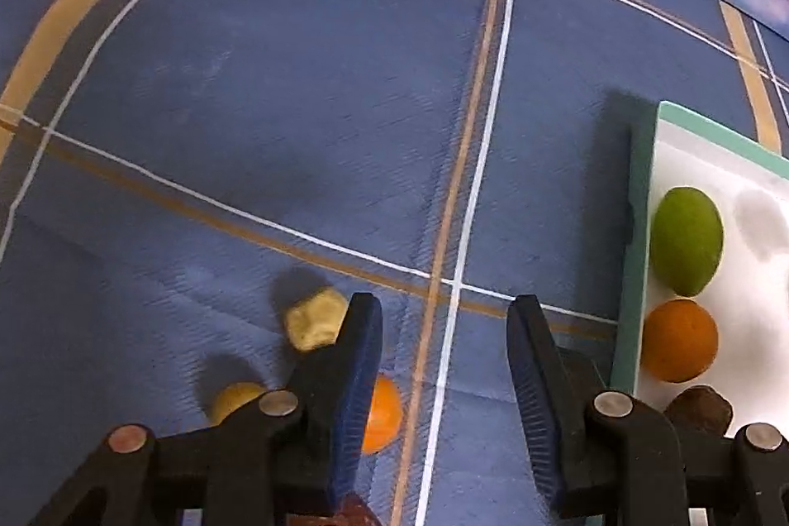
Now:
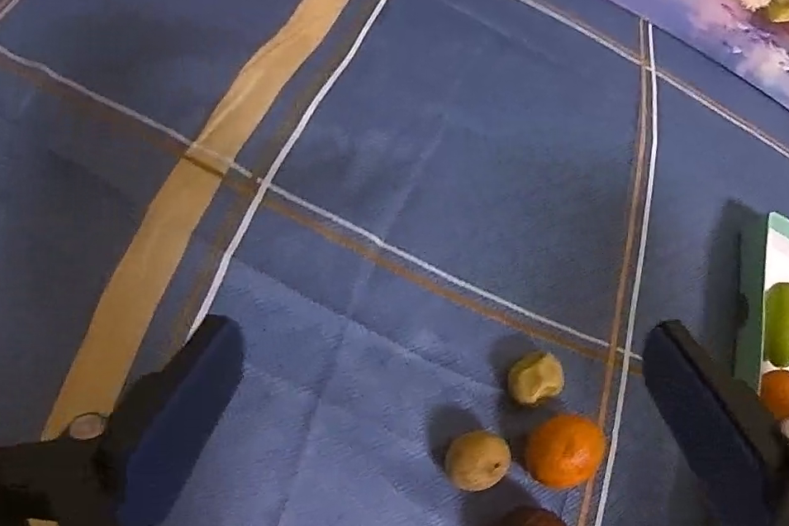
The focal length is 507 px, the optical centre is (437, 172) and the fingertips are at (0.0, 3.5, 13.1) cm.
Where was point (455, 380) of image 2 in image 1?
[230, 323]
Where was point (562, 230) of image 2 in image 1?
[373, 139]
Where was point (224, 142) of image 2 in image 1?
[17, 94]
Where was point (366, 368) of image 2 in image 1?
[128, 314]
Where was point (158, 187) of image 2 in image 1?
out of view
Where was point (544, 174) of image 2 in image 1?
[356, 79]
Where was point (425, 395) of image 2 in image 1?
[195, 342]
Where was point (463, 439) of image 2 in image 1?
[228, 391]
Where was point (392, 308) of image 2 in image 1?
[160, 245]
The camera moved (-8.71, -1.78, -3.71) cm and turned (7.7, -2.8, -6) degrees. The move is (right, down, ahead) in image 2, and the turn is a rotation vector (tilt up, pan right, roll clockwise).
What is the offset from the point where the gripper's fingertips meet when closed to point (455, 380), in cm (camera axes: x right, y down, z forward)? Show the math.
In image 1: (230, 323)
Lens distortion: too large to triangulate
Depth ≈ 21.0 cm
Right of the camera ≈ 0.8 cm
Down from the camera ≈ 9.1 cm
From the fingertips = (right, down, depth) - fingertips = (0.8, 9.1, 21.0) - (0.0, 3.5, 13.1) = (0.8, 5.6, 7.9) cm
Between the fingers? no
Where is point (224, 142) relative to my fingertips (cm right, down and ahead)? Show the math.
In image 1: (17, 94)
Lens distortion: too large to triangulate
Depth ≈ 23.7 cm
Right of the camera ≈ -10.6 cm
Down from the camera ≈ -1.5 cm
From the fingertips = (right, down, depth) - fingertips = (-10.6, -1.5, 23.7) - (0.0, 3.5, 13.1) = (-10.6, -5.0, 10.6) cm
Between the fingers? no
